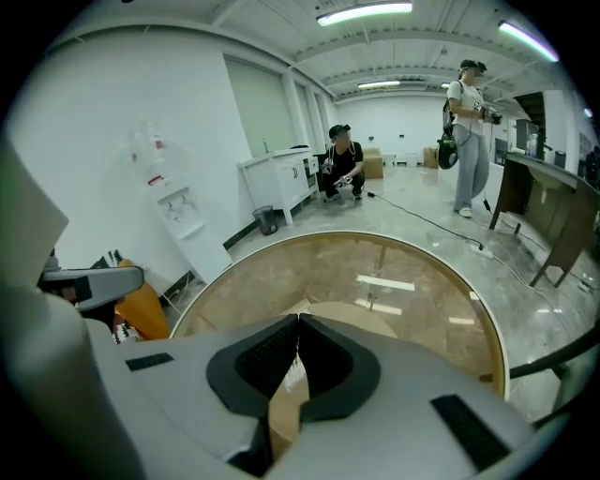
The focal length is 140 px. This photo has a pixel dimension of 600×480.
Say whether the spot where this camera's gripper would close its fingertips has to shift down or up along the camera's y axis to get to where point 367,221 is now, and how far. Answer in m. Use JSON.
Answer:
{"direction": "up", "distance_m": 0.294}

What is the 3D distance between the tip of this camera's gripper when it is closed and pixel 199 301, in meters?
0.32

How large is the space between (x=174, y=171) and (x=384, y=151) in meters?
5.99

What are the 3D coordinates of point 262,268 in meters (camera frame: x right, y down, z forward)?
(-0.105, 0.066, 0.406)

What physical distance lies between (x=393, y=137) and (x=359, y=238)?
234.12 inches

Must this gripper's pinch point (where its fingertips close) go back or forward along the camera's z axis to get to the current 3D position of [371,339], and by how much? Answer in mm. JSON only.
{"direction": "back", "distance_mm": 39}

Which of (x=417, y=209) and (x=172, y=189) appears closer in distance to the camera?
(x=172, y=189)

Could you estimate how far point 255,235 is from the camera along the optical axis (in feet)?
5.33

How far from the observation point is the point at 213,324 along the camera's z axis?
312mm

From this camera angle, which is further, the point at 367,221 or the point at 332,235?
the point at 367,221

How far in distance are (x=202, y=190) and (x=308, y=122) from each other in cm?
337.3

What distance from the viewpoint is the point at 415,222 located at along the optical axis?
1.12m

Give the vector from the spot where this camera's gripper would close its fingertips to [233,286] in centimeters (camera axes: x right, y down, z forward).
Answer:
(-17.3, 5.9, 25.9)

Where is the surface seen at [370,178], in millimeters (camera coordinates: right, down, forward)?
(1623, -1524, 2832)

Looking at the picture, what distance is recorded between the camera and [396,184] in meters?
2.22

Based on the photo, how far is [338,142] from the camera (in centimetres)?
134.9

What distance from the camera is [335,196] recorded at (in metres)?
1.98

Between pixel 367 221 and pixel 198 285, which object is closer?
pixel 198 285

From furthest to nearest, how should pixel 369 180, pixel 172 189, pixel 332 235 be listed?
pixel 369 180
pixel 172 189
pixel 332 235

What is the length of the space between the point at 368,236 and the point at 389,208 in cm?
146.2

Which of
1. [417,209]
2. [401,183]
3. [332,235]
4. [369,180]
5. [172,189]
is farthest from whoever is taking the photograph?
[369,180]

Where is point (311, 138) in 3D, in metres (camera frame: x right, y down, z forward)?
(0.331, -2.782, 3.142)

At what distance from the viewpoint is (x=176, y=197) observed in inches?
29.77

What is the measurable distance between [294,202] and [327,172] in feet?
1.83

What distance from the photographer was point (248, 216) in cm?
169.0

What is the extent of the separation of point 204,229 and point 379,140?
235.04 inches

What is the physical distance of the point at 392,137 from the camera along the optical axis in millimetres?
3728
